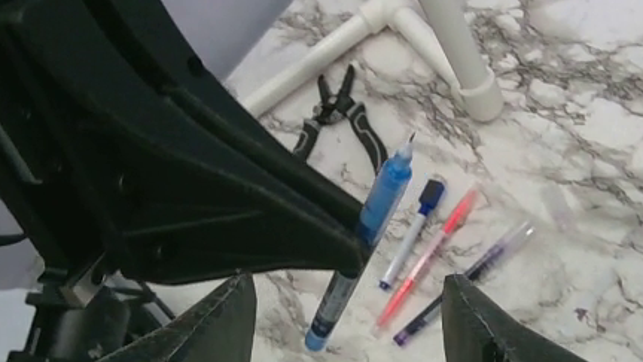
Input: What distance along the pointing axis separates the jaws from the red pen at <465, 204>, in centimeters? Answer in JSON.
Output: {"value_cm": 24.1}
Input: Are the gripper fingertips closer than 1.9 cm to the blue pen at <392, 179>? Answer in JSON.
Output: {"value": false}
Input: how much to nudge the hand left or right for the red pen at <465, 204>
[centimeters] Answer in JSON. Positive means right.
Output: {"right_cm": 8.7}
